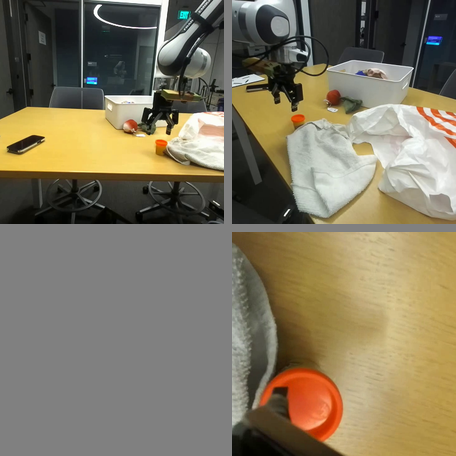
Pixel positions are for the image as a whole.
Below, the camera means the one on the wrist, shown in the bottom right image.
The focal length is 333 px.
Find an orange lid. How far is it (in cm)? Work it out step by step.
Pixel: (314, 400)
Edges: (272, 379), (341, 418)
Apparent size = sqrt((341 - 272)^2 + (418 - 379)^2) = 79 px
Actual size: about 4.8 cm
Distance = focal length * actual size / apparent size = 333 * 4.8 / 79 = 20.2 cm
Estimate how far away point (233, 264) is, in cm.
19.7
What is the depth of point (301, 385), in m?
0.203
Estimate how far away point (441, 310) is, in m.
0.251
